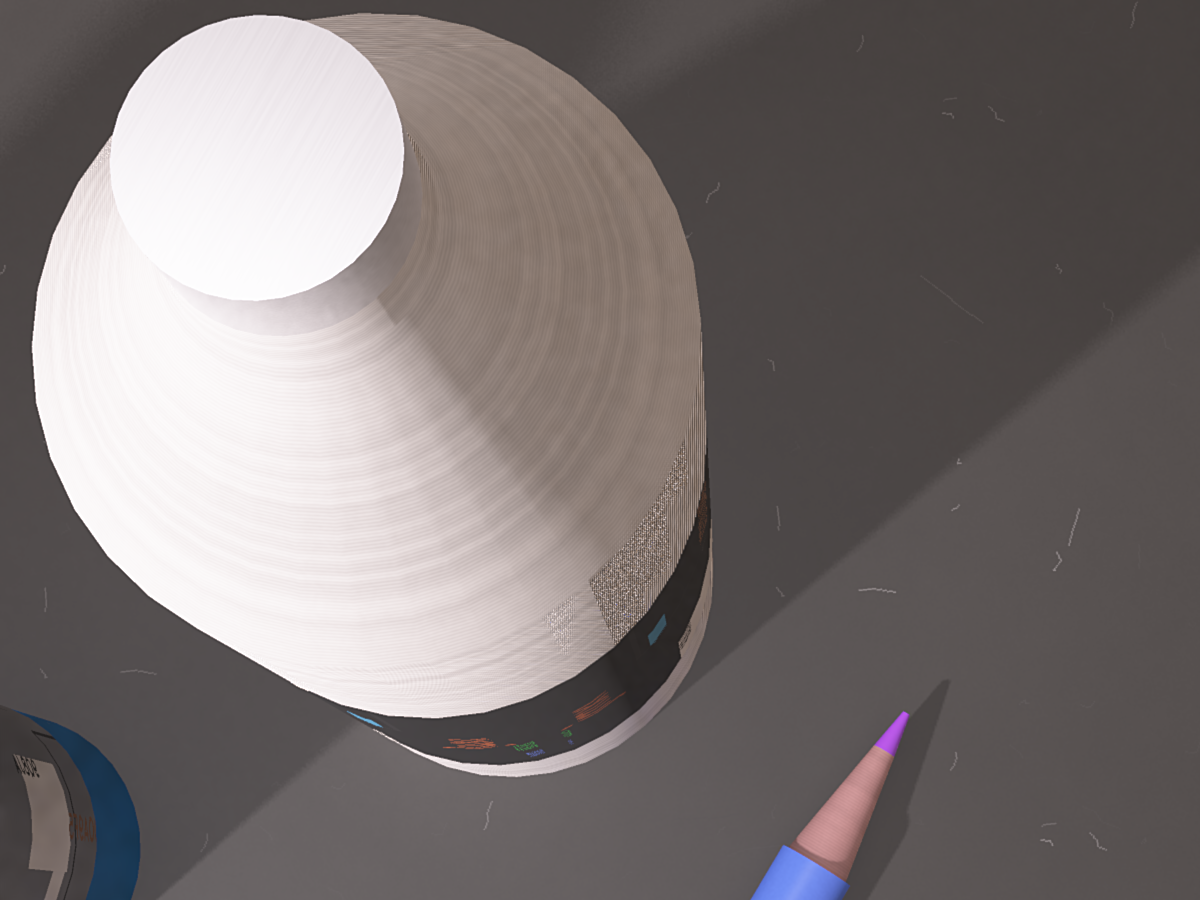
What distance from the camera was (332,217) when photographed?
26.1 centimetres

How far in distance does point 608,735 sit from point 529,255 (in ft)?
0.783

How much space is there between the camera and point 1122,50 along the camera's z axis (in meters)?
0.583

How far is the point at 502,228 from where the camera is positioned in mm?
298

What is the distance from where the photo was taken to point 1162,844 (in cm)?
55.0

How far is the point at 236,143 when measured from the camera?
26.3cm

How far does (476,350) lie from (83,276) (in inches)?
2.17

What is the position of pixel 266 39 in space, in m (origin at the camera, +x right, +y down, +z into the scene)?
(-0.034, -0.042, 0.264)

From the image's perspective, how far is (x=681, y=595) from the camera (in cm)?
44.6

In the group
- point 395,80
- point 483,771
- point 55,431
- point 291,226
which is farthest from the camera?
point 483,771

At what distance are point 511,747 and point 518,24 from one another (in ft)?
0.618

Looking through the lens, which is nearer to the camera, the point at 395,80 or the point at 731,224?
the point at 395,80

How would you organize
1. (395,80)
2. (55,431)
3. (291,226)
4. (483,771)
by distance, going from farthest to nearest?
(483,771) → (55,431) → (395,80) → (291,226)

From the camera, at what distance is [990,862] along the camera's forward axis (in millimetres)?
551

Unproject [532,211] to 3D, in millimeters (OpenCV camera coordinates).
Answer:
(-8, -28, 305)

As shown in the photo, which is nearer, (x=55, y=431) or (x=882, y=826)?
(x=55, y=431)

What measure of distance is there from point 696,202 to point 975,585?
0.346 feet

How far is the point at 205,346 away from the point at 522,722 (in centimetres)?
16.4

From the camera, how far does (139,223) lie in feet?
0.858

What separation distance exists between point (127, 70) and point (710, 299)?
14.4 centimetres

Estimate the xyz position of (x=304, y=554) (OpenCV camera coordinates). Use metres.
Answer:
(-0.036, 0.013, 0.313)

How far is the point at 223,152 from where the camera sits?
0.262 metres
